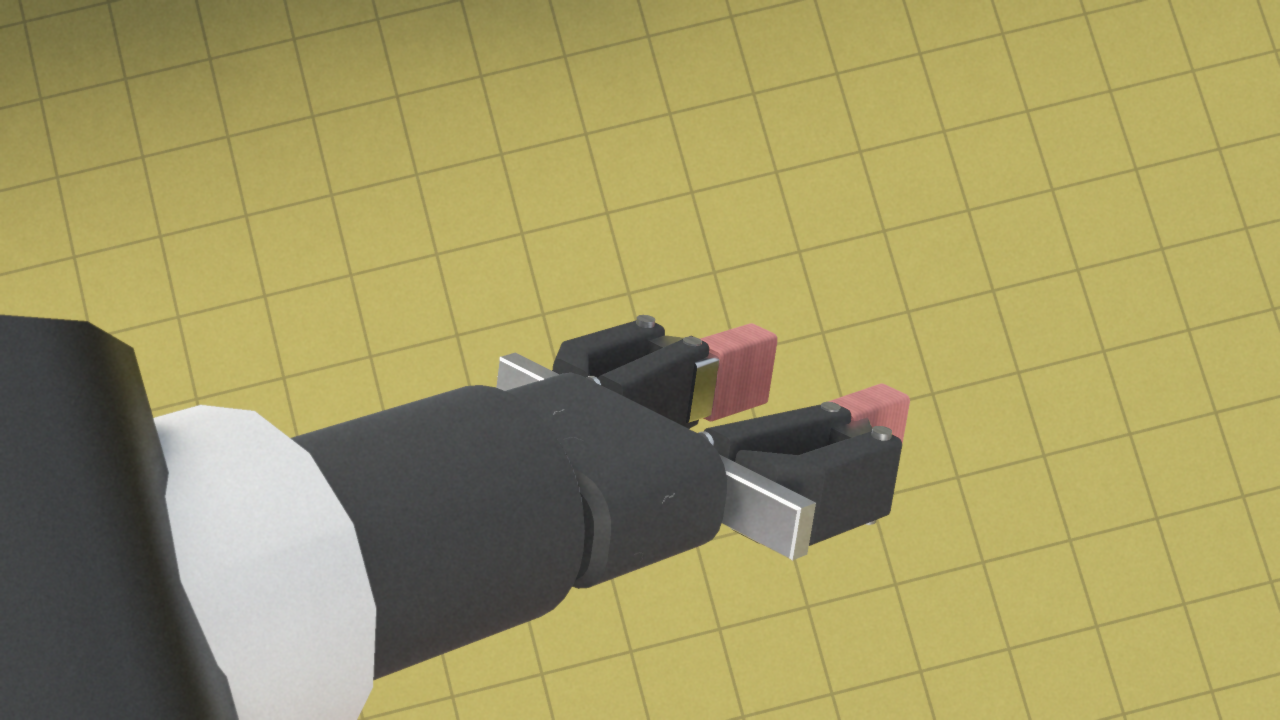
- distance from camera to point (416,62)?
- around 94.5 centimetres
- Which one is more distant from the lens: point (476,374) or point (198,505)?
- point (476,374)
- Less than 92 centimetres between the lens and point (374,651)? Reply YES or NO.
- YES
- How far away from the viewer does point (637,587) sit?
- around 89.4 centimetres
- Distance from point (198,505) to point (374,651)?
- around 5.7 centimetres
- What's the distance between point (899,495) and point (1170,226)?
- around 12.2 centimetres
